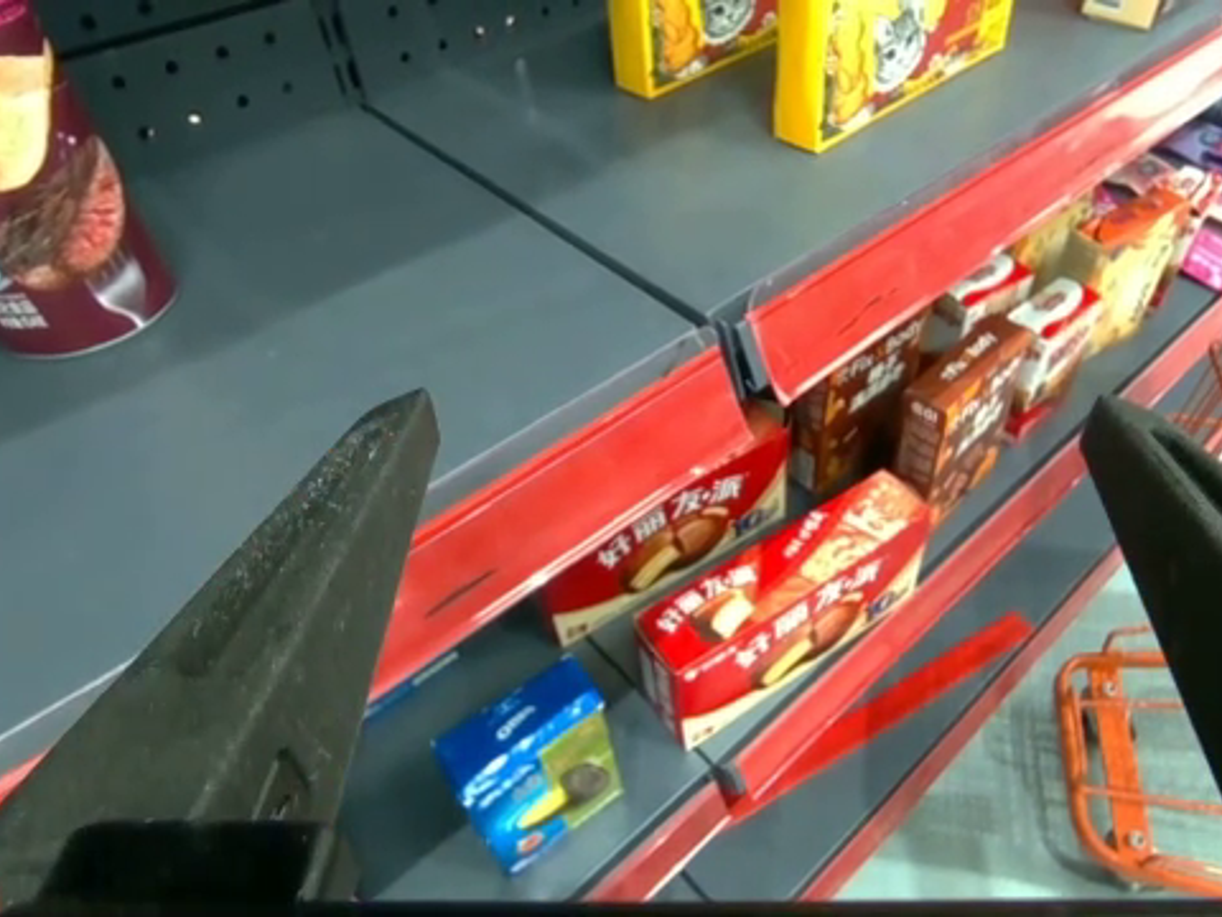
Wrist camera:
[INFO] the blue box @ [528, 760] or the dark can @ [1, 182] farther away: the blue box
